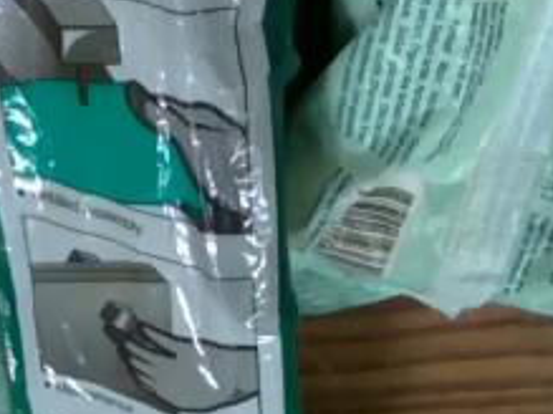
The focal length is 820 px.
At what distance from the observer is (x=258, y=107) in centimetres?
12.9

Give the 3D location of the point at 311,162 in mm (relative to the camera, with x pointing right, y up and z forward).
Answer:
(6, 8, 148)

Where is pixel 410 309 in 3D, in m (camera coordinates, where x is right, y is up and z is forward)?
(0.031, -0.023, 0.196)

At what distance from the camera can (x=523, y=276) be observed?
0.521ft

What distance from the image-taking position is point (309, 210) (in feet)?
0.494

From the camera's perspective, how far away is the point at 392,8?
0.126 metres

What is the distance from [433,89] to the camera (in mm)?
133

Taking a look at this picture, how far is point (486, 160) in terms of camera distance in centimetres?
14.0

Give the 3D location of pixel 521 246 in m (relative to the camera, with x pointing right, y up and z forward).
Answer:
(0.045, -0.007, 0.153)

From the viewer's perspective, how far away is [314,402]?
0.214 meters

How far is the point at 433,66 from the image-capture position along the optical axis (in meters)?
0.130

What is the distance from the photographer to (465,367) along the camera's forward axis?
0.673ft
